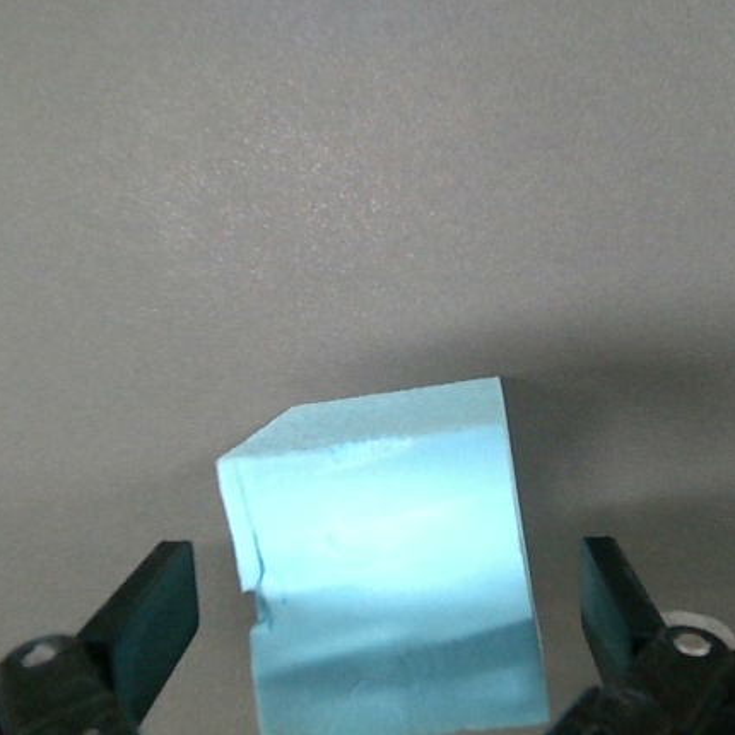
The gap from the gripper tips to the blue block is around 2 inches.
